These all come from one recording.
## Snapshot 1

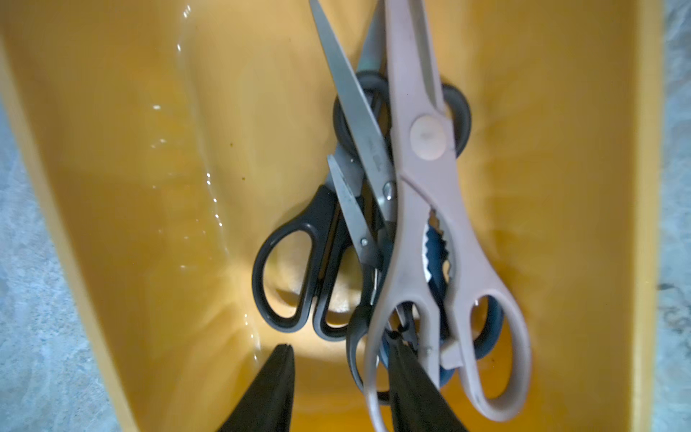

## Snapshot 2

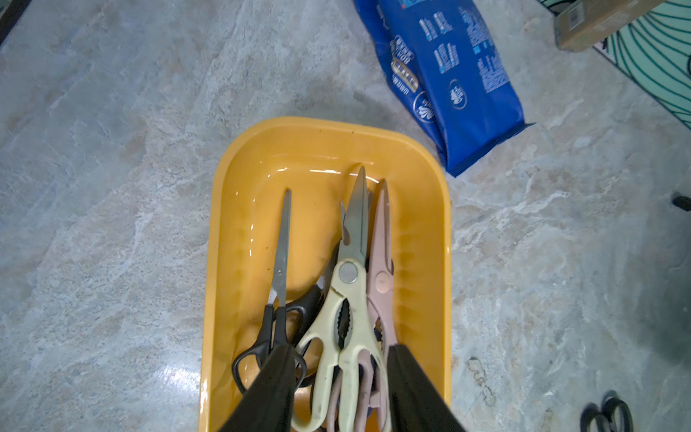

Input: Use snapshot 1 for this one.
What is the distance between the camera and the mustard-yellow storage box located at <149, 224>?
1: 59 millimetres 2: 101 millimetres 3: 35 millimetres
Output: 2
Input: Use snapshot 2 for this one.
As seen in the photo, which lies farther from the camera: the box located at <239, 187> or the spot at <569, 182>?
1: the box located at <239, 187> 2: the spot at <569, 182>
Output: 2
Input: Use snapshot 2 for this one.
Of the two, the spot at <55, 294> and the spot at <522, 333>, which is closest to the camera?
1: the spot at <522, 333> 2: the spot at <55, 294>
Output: 2
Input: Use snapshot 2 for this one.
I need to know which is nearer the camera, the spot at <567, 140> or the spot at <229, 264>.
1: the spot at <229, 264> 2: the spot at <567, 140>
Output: 1
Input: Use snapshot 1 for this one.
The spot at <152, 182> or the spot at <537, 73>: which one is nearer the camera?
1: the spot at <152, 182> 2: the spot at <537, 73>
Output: 2
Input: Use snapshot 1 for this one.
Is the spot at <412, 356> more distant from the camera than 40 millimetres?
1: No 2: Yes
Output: 2
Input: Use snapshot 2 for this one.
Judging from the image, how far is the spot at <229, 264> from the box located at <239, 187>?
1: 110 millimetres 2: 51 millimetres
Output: 2
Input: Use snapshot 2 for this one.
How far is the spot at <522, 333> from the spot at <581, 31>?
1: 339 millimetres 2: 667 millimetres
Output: 1
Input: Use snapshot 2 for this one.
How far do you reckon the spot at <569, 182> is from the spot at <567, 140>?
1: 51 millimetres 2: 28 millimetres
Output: 1
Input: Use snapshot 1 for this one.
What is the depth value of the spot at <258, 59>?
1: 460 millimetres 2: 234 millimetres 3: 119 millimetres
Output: 3
